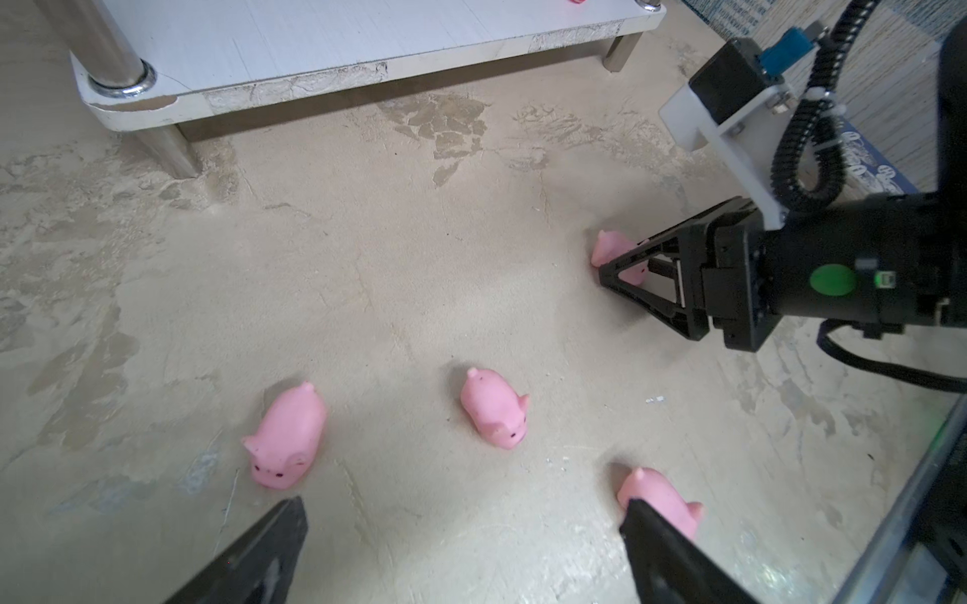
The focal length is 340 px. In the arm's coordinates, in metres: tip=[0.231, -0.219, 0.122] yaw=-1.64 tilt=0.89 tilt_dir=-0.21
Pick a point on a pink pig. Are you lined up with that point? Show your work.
Pink pig: pixel (283, 443)
Going straight down, the gripper lands at: (427, 468)
Gap right in the image ≈ -0.074 m
Gap up in the image ≈ 0.013 m
Image right, in the arm's axes = (cos(yaw), sin(yaw)) = (cos(-1.64), sin(-1.64)) = (-0.069, -0.998)
Image up, in the arm's axes = (-sin(yaw), cos(yaw)) = (0.998, -0.069)
Move = gap right × image right + gap up × image up = -0.074 × (-0.069, -0.998) + 0.013 × (0.998, -0.069) = (0.018, 0.073) m
Target = tip + move = (0.231, -0.219) + (0.018, 0.073) = (0.249, -0.146) m
Distance to move = √(0.018² + 0.073²) = 0.075 m
Lined up (within 0.02 m)? 0.075 ≥ 0.02, so no
